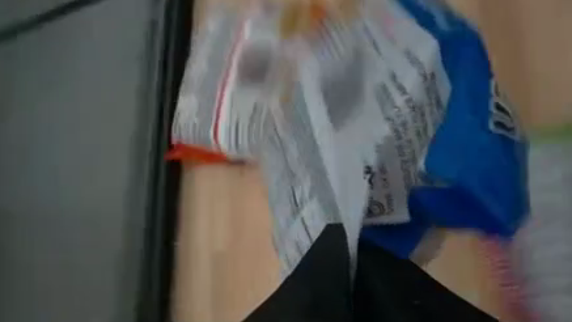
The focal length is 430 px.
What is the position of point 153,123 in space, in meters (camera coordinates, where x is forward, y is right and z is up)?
(0.388, -0.118, 0.033)

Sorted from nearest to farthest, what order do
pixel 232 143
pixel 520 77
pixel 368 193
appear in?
pixel 368 193 → pixel 520 77 → pixel 232 143

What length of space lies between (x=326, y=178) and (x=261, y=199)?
224 mm

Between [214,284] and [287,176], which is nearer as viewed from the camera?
[287,176]

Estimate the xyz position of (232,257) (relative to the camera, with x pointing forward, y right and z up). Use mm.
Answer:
(328, -41, -74)

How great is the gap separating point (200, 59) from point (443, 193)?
11.14 inches

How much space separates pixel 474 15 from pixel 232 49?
0.571ft

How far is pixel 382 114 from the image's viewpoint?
103mm

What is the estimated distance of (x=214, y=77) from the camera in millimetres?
333

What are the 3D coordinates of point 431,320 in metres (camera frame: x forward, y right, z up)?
(0.059, 0.021, -0.023)

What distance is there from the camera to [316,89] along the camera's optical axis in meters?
0.118

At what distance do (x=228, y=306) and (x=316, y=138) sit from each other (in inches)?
9.49

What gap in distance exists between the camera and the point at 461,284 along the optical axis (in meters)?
0.242

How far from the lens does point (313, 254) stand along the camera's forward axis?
8.5 cm

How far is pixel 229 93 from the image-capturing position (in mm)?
318

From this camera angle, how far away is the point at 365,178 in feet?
0.321

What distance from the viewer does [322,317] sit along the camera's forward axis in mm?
61

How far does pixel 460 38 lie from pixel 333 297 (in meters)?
0.073

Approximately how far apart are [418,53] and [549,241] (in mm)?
149

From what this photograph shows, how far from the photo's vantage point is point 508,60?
25.8 cm

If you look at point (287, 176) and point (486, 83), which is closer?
point (486, 83)

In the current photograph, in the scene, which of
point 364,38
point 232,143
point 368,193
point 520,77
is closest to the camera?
point 368,193

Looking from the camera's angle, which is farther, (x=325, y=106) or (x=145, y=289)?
(x=145, y=289)
